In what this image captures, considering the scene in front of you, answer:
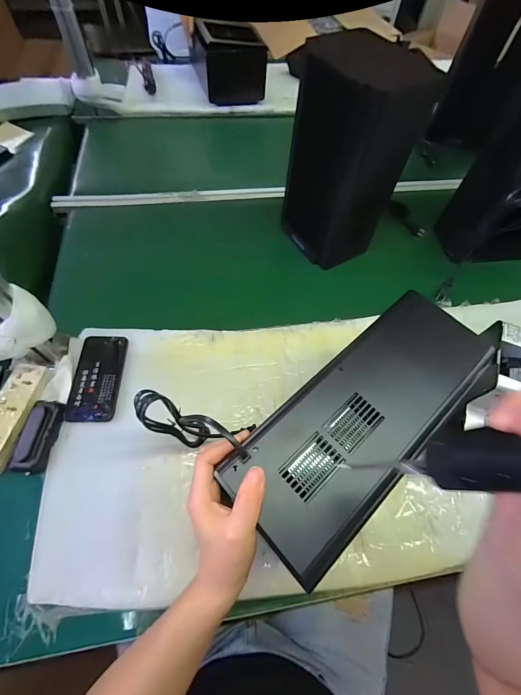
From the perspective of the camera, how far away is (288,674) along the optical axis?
372mm

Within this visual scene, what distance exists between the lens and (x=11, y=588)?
0.409 m

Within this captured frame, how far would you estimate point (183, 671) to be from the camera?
0.280 metres

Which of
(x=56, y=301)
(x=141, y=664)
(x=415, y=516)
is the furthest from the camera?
(x=56, y=301)

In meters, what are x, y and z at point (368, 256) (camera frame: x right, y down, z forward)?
(0.266, -0.225, 0.777)

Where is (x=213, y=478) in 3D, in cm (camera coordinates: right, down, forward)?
(-4.6, 12.8, 31.0)

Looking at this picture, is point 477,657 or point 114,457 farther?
point 114,457

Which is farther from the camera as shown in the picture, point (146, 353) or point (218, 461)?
point (146, 353)

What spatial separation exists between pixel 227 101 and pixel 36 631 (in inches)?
53.78

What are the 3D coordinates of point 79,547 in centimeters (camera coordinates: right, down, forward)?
(-24.6, 27.1, 42.8)

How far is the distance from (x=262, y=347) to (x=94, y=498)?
0.359m

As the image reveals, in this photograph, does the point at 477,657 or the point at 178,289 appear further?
the point at 178,289

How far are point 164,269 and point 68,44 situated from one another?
65.6cm

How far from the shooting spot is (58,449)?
0.484 meters

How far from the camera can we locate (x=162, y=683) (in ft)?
0.884

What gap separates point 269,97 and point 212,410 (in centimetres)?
107.8

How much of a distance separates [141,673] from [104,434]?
0.297 m

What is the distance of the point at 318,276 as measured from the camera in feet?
2.729

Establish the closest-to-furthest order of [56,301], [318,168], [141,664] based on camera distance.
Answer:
[141,664], [318,168], [56,301]

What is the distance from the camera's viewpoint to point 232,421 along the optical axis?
533 mm

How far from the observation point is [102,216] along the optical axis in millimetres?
746

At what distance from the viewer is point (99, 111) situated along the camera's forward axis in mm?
991

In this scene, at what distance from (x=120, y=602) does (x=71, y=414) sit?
270mm
